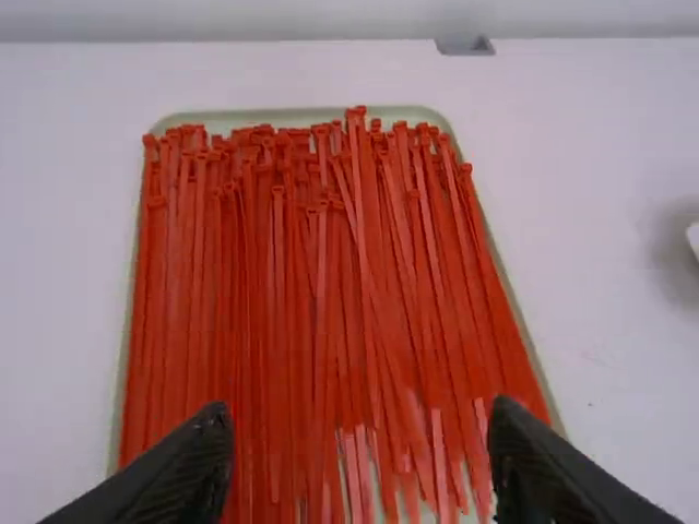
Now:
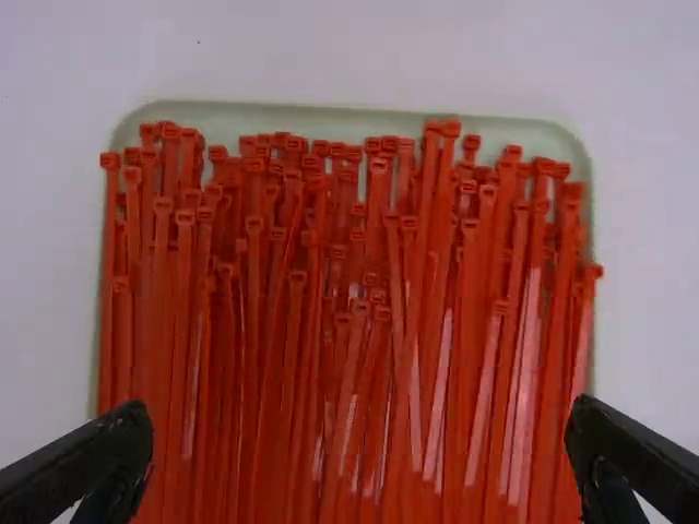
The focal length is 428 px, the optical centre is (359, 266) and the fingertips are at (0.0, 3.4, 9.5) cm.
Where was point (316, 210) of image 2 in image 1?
[285, 154]
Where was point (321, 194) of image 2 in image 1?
[287, 147]
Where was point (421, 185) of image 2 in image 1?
[349, 141]
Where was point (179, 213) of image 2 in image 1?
[198, 155]
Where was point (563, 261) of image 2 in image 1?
[447, 169]
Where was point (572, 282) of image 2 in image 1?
[457, 177]
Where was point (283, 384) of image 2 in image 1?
[275, 252]
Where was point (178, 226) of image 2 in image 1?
[196, 165]
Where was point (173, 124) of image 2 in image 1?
[188, 124]
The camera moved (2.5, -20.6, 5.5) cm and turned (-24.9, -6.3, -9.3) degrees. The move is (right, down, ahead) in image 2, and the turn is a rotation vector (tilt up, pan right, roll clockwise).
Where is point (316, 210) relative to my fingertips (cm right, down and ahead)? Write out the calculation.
Match in image 1: (285, 154)
Lens distortion: small
Without the rotation = (285, 154) rotated by (24.9, 6.3, 9.3) degrees = (362, -94)
Parallax in y = -94 - 210 = -304 px
Pixels from centre = -94 - 266 = -360 px
Depth = (focal length * move down - pixels from centre * move ahead) / parallax = (428 * (-20.6) - (-360) * 5.5) / (-304) = (-8816.8 - (-1980)) / (-304) = -6836.8 / (-304) = 22.5 cm
Right of the camera = (x - centre x) * depth / focal length = (316 - 359) * 22.5 / 428 = -2.3 cm
Down from the camera = (y - centre y) * depth / focal length = (210 - 266) * 22.5 / 428 = -2.9 cm
Offset = (right, down, depth) - fingertips = (-2.3, -2.9, 22.5) - (0.0, 3.4, 9.5) = (-2.3, -6.3, 13.0) cm
Between the fingers? no
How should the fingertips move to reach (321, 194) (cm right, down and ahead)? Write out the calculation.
Match in image 1: (287, 147)
Lens distortion: small
Without the rotation = (287, 147) rotated by (24.9, 6.3, 9.3) degrees = (366, -105)
Parallax in y = -105 - 194 = -299 px
Pixels from centre = -105 - 266 = -371 px
Depth = (focal length * move down - pixels from centre * move ahead) / parallax = (428 * (-20.6) - (-371) * 5.5) / (-299) = (-8816.8 - (-2040.5)) / (-299) = -6776.3 / (-299) = 22.7 cm
Right of the camera = (x - centre x) * depth / focal length = (321 - 359) * 22.7 / 428 = -2.0 cm
Down from the camera = (y - centre y) * depth / focal length = (194 - 266) * 22.7 / 428 = -3.8 cm
Offset = (right, down, depth) - fingertips = (-2.0, -3.8, 22.7) - (0.0, 3.4, 9.5) = (-2.0, -7.2, 13.2) cm
Between the fingers? no
